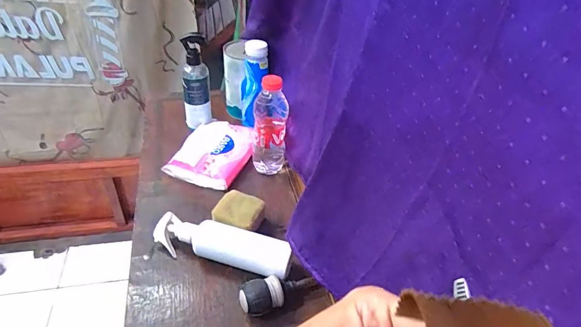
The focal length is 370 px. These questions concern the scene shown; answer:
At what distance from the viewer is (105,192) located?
1574mm

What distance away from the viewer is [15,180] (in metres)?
1.468

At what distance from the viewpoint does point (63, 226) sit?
65.49 inches

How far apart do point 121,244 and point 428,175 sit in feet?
5.496

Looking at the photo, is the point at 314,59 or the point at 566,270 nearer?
the point at 566,270

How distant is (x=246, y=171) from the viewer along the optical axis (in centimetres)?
67.2

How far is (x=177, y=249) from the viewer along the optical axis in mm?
523

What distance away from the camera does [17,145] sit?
142.2 centimetres

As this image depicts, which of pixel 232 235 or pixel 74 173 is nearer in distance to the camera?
pixel 232 235

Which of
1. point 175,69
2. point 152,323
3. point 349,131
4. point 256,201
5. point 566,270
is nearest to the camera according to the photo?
point 566,270

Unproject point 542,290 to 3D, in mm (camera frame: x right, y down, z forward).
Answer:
(123, 62, 179)

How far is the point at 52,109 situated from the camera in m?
1.360

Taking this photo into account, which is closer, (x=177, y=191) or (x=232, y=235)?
(x=232, y=235)

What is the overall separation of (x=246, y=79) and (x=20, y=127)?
1.176 m

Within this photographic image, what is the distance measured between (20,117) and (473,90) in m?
1.606

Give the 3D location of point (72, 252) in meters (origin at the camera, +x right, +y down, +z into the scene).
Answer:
(-0.978, 0.400, 1.648)

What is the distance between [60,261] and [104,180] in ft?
1.441

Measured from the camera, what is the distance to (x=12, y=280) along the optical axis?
151.1cm

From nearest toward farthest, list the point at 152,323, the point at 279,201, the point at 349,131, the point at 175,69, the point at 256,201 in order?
the point at 349,131, the point at 152,323, the point at 256,201, the point at 279,201, the point at 175,69

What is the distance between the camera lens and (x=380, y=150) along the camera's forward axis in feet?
1.107

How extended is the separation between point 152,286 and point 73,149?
3.922 feet

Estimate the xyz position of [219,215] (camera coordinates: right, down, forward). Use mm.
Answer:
(-101, 74, 529)

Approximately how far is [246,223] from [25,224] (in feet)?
5.146
